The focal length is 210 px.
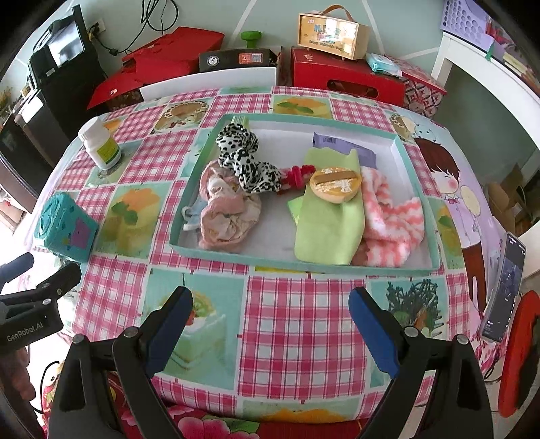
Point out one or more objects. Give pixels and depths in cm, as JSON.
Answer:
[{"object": "bench", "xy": [304, 321], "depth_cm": 17.9}, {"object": "teal tray", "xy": [300, 265], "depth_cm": 18.2}]

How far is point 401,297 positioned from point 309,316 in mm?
104

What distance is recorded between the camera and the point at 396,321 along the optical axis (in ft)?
0.233

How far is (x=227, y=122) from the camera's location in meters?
0.290

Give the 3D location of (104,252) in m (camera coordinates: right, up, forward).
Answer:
(-0.226, -0.028, 0.218)

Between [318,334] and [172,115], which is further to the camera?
[172,115]

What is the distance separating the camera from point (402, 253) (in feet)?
0.551

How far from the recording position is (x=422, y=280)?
0.612ft

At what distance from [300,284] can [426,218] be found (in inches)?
6.77

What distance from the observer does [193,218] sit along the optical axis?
0.208 metres

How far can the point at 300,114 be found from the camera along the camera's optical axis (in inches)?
12.71

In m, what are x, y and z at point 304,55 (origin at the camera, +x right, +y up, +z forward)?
(0.101, 0.509, 0.427)

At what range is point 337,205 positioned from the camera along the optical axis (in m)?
0.196

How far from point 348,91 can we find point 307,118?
11.56 inches

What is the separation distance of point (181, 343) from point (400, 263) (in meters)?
0.227

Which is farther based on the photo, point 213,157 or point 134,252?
point 213,157

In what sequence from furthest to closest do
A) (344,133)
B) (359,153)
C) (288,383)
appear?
(344,133) > (359,153) > (288,383)

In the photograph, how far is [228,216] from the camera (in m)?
0.196
